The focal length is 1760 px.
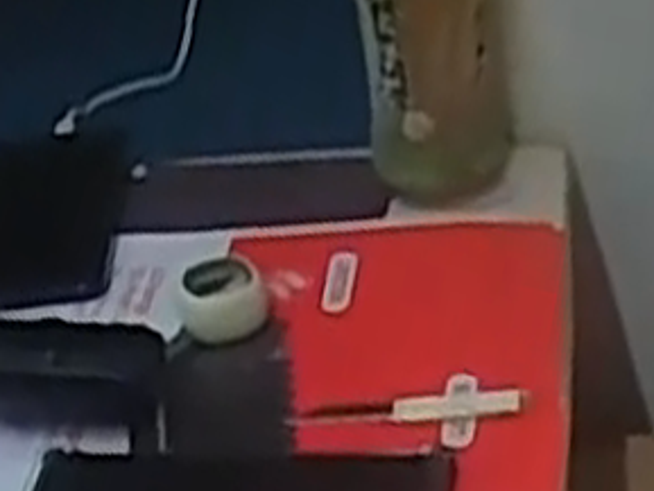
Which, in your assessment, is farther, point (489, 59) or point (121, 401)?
point (489, 59)

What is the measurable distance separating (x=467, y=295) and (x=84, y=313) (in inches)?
6.94

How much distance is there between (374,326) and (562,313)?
9.1cm

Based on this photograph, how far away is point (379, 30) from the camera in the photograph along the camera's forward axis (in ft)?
2.663

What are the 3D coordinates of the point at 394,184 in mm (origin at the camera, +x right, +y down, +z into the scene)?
(33, -30, 855)

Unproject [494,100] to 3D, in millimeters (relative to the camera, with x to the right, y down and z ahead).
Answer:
(78, -68, 821)

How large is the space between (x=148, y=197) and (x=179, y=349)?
0.163 meters

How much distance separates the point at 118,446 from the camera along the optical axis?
72.5 centimetres

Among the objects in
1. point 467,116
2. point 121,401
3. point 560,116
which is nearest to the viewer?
point 121,401

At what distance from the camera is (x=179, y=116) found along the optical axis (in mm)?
1134

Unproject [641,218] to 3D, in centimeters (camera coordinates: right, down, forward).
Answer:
(18.3, -1.6, 102.1)

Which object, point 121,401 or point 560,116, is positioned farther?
point 560,116

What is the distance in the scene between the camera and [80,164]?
3.055 feet

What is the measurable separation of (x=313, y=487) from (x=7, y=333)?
0.565 feet

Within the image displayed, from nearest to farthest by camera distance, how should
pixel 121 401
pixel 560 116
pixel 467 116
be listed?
1. pixel 121 401
2. pixel 467 116
3. pixel 560 116

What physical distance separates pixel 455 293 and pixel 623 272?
29.6 centimetres

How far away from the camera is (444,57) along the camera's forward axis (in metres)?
0.803

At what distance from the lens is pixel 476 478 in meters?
0.688

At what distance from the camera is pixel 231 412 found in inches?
29.03

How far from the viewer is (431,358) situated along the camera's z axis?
0.764 metres

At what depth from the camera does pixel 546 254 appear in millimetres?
816

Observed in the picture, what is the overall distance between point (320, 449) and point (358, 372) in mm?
62

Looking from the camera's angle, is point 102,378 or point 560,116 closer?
point 102,378
